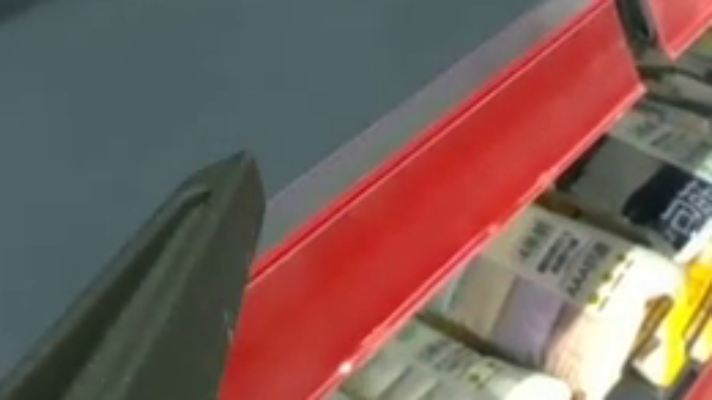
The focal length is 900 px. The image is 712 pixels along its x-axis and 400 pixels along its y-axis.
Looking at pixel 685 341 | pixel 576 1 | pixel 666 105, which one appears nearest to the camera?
pixel 576 1

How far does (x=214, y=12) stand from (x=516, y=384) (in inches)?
16.11

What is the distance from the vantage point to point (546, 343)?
65.4 cm

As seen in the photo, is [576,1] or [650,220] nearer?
[576,1]

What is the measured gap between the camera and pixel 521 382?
0.636 m

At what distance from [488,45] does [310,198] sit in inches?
3.06

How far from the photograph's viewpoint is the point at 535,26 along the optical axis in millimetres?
279

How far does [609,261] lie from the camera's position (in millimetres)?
658

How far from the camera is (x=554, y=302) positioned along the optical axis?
66.2cm

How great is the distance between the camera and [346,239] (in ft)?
0.773

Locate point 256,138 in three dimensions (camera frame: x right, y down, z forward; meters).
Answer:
(-0.025, -0.016, 0.250)

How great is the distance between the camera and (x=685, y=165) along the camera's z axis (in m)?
0.690

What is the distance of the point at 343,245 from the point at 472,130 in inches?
2.16

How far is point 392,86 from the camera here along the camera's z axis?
0.259 meters

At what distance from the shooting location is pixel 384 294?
0.244m

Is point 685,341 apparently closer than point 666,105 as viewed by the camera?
Yes

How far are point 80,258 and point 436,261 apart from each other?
0.091 metres

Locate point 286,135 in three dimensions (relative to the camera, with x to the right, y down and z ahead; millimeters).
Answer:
(-17, -17, 248)

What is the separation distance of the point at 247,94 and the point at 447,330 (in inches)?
19.16

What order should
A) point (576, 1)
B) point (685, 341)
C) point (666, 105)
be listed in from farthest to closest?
point (666, 105) > point (685, 341) > point (576, 1)

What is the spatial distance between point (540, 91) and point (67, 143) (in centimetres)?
13.6

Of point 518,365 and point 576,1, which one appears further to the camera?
point 518,365

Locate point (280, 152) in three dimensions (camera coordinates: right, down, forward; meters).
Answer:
(-0.018, -0.012, 0.243)
